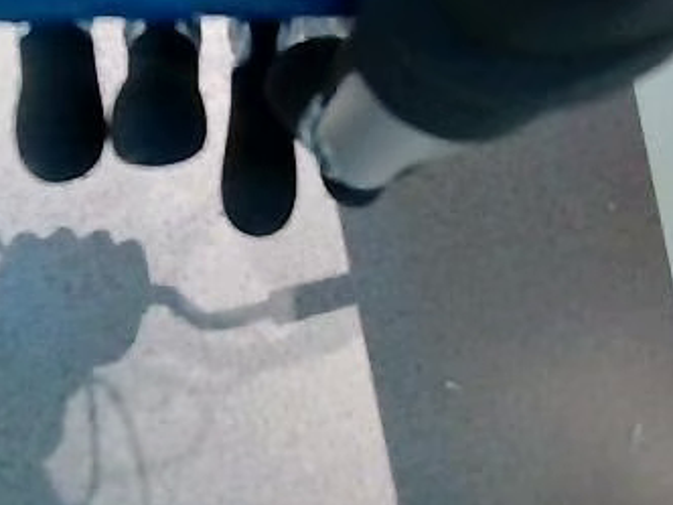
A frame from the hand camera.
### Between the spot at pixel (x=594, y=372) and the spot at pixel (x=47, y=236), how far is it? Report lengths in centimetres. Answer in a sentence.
The actual distance between the spot at pixel (x=47, y=236) and the spot at pixel (x=594, y=372) is close to 50.8 centimetres.

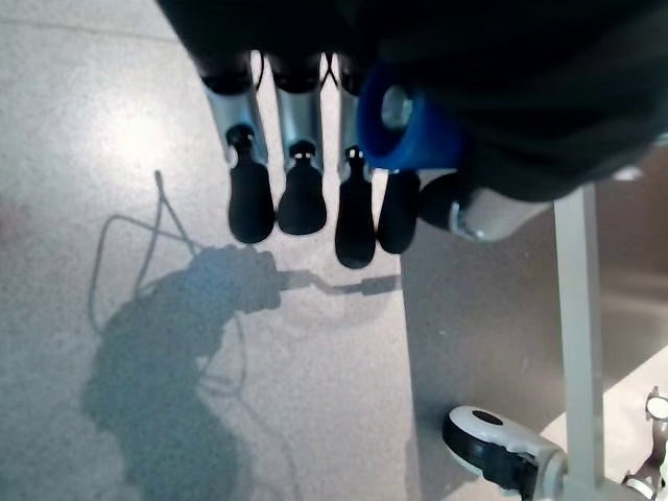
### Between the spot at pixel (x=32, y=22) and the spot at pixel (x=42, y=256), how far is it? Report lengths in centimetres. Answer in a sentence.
The actual distance between the spot at pixel (x=42, y=256) and the spot at pixel (x=32, y=22) is close to 20.9 centimetres.

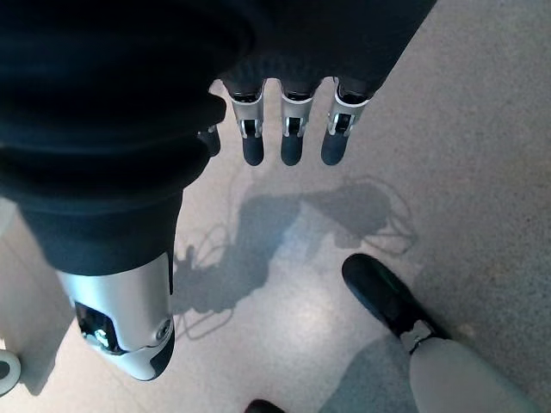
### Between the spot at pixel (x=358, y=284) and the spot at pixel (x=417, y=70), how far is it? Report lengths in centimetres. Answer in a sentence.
The actual distance between the spot at pixel (x=417, y=70) and the spot at pixel (x=358, y=284) is close to 38.3 centimetres.

